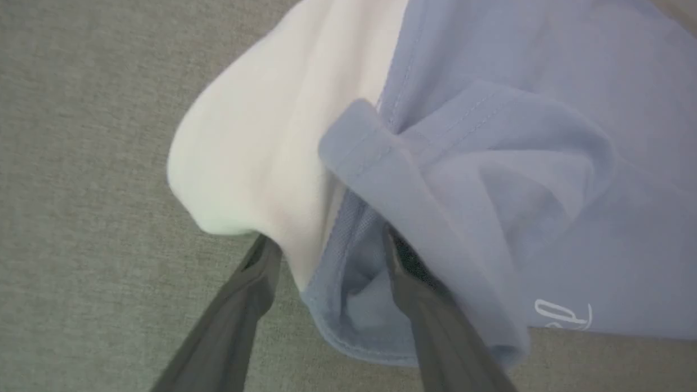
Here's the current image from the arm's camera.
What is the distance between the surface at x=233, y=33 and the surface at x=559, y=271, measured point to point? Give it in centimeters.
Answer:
19.8 cm or so.
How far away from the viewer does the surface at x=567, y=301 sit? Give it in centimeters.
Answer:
14.6 cm.
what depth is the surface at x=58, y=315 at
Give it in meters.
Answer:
Approximately 0.099 m.
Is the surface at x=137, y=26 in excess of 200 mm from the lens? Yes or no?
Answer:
no
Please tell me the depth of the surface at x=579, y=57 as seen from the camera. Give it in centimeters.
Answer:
Estimated at 16.1 cm.
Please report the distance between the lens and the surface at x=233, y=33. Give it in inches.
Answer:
The surface at x=233, y=33 sits about 4.8 in away.
